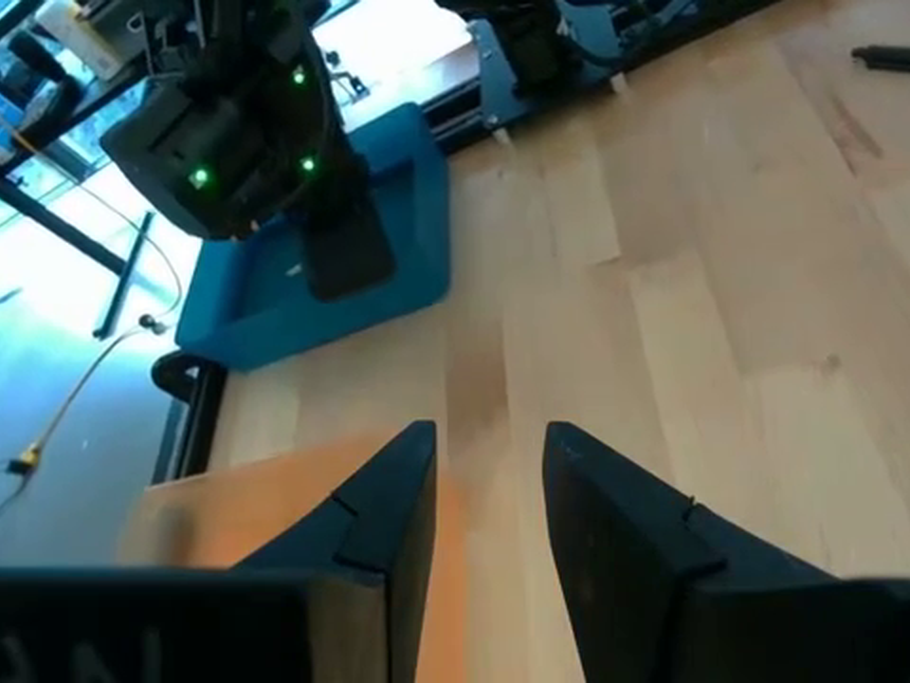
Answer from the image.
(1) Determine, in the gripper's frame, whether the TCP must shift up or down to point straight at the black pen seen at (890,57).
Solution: Up
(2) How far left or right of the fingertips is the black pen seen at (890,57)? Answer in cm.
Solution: Right 27.7 cm
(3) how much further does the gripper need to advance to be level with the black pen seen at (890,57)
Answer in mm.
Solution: 332 mm
